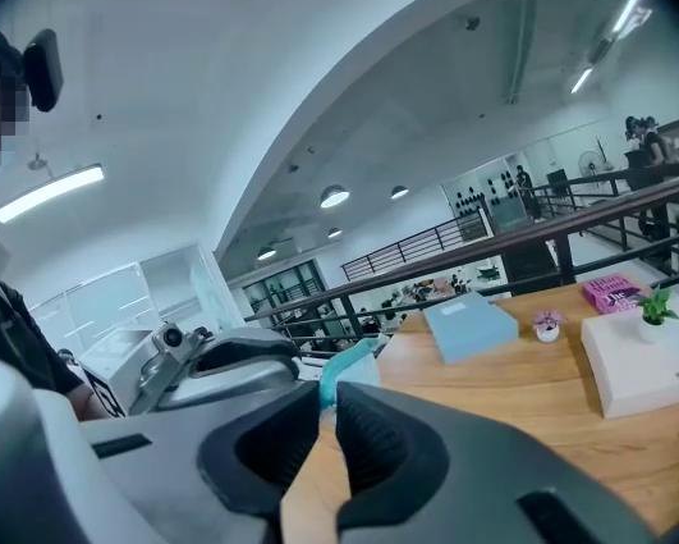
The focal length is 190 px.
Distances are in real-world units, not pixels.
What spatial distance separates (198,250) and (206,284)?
0.555 m

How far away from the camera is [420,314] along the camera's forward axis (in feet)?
2.925

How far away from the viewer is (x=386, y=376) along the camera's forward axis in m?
0.564

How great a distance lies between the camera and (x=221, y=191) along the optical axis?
1.872m

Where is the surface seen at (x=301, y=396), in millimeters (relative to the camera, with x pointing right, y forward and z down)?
(-19, 84, 62)

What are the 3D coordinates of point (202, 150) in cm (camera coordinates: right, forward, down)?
(-164.3, 184.2, -151.2)

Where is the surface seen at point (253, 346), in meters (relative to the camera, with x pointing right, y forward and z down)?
(-0.075, 0.152, 0.065)

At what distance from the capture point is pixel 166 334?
0.133 meters

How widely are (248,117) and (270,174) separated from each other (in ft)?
1.699

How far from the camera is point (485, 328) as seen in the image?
47.5 cm

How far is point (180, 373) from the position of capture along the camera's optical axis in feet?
0.401

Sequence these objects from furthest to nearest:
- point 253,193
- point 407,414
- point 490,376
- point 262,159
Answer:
point 253,193
point 262,159
point 490,376
point 407,414

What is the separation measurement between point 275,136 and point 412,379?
153.4 centimetres

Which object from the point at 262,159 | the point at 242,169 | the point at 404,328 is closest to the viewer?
the point at 404,328

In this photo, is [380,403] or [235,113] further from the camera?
[235,113]

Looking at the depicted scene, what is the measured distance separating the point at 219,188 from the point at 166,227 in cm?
106.7

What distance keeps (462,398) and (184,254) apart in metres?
3.270

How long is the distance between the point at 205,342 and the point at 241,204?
6.424 ft

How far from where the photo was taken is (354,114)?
280.8 cm

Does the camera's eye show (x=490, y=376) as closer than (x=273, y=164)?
Yes

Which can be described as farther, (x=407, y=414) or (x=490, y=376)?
(x=490, y=376)

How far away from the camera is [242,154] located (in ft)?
4.700

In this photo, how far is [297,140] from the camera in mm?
1253
